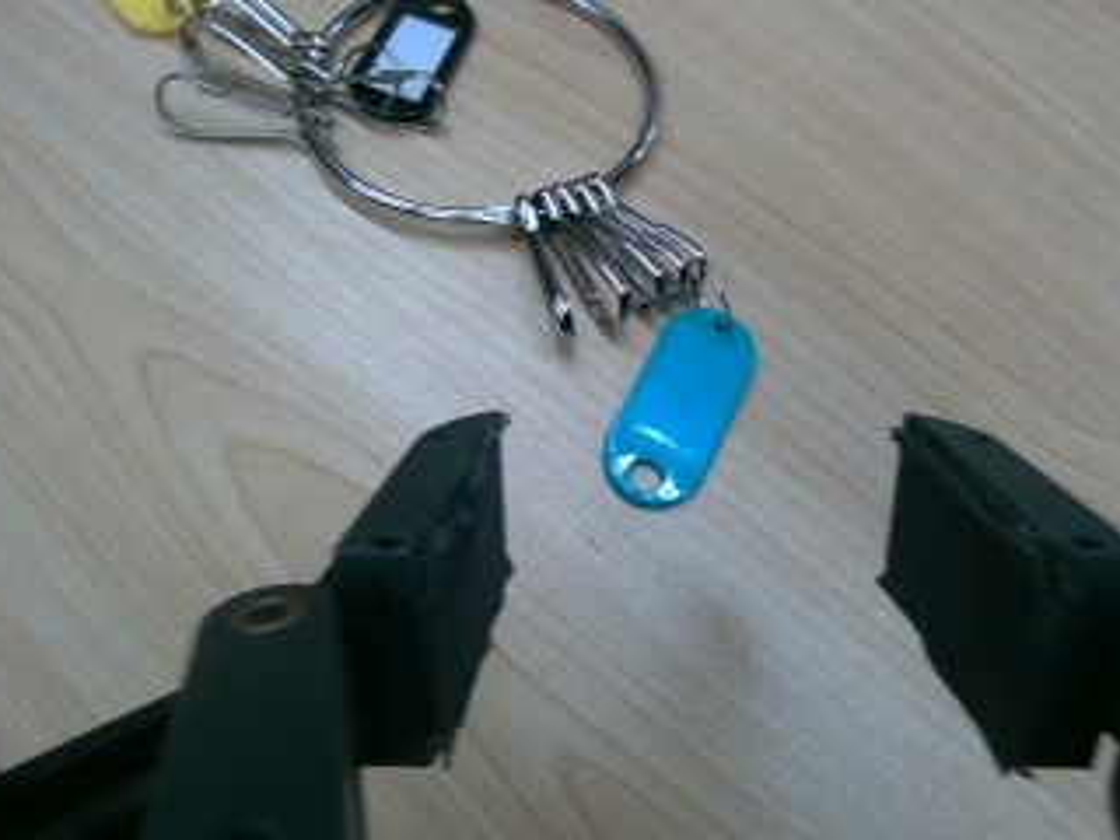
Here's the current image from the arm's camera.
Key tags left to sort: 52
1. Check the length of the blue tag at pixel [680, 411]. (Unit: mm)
roughly 46 millimetres
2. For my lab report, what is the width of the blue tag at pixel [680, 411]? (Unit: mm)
roughly 21 millimetres
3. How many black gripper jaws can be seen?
Two jaws
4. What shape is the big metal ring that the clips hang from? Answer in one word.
Round
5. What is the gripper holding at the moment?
The gripper is not holding anything.
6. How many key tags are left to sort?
There are 52 key tags left to sort.
